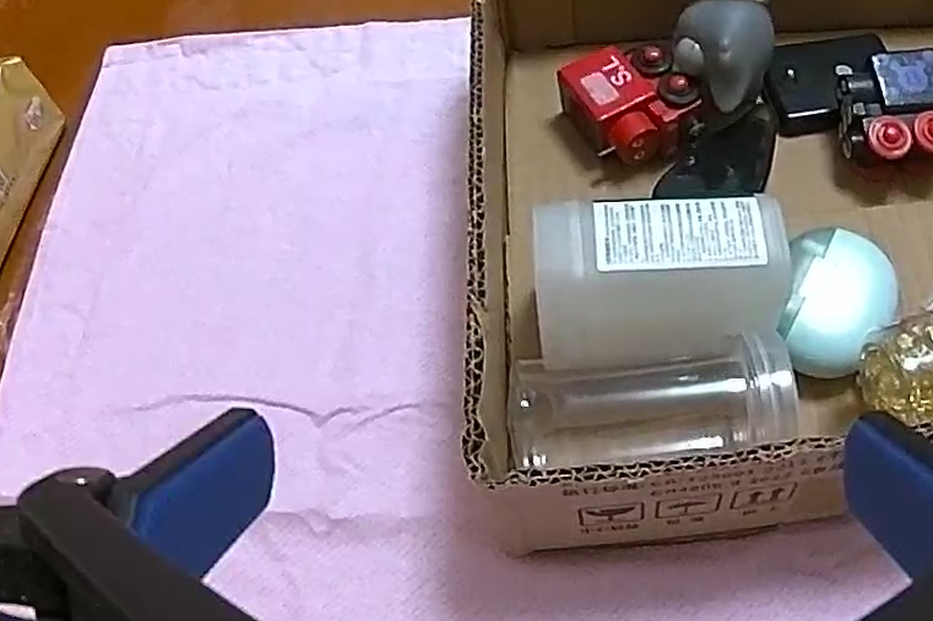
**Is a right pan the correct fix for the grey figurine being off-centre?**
yes

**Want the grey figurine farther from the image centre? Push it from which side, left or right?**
left

